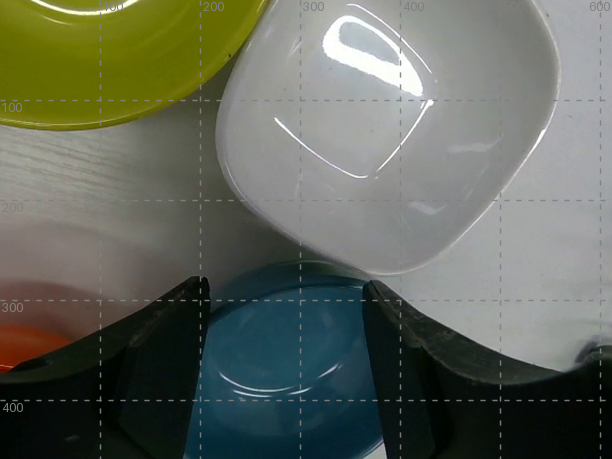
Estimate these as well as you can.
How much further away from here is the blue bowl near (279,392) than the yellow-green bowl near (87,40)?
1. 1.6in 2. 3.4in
2.
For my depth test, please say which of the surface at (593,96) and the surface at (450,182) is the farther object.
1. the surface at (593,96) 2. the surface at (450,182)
1.
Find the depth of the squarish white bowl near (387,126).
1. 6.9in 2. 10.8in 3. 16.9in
1.
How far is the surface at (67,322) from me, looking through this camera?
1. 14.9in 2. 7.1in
2.
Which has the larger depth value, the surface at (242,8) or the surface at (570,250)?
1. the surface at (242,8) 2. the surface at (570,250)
2.
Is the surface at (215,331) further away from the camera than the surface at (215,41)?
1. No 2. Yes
2.
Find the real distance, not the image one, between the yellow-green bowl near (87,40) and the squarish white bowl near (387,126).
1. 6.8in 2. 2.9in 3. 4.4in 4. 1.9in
3.
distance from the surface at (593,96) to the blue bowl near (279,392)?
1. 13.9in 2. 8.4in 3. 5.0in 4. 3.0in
2.
